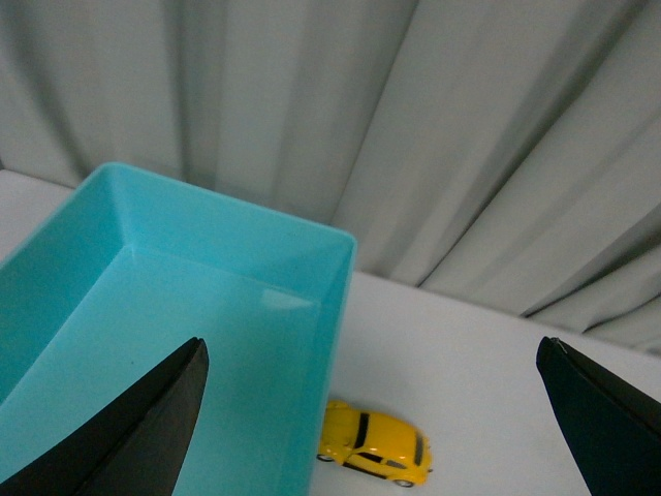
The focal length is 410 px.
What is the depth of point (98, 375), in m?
0.35
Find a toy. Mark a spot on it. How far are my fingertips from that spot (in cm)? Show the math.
Where the fingertips would meet: at (366, 340), depth: about 10.2 cm
Toy: at (373, 443), depth: about 33.0 cm
Ahead = object depth - fingertip depth = 33.0 - 10.2 = 22.8 cm
Right of the fingertips: about 2.6 cm
Down from the fingertips: about 13.1 cm
Total distance = sqrt(ahead^2 + right^2 + down^2) = sqrt(22.8^2 + 2.6^2 + 13.1^2) = 26.4 cm
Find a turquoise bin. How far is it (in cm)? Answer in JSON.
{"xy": [150, 260], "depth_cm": 44.0}
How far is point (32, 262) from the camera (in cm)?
31.2
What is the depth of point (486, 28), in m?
0.27
